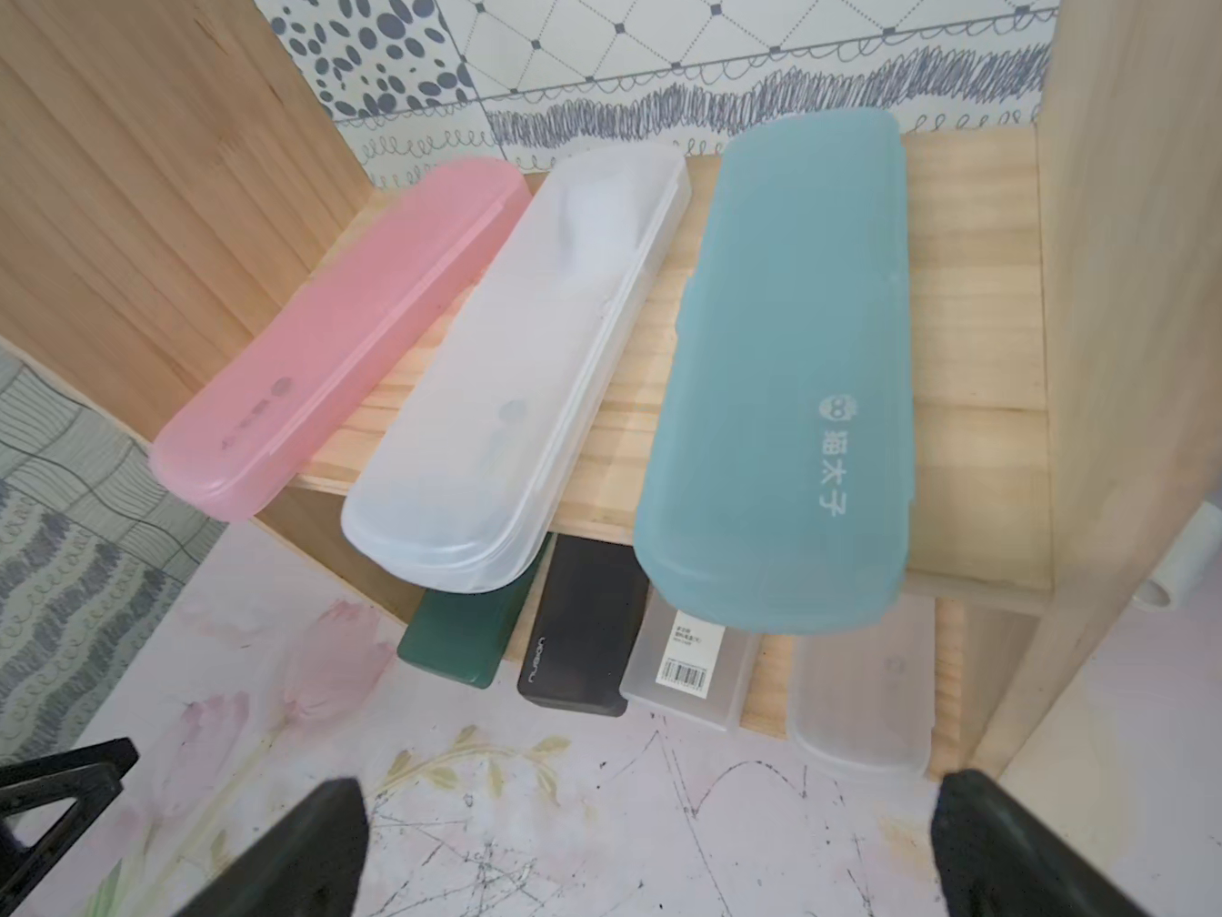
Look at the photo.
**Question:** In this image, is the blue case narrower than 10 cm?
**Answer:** Yes

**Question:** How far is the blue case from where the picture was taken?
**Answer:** About 18 cm from the camera.

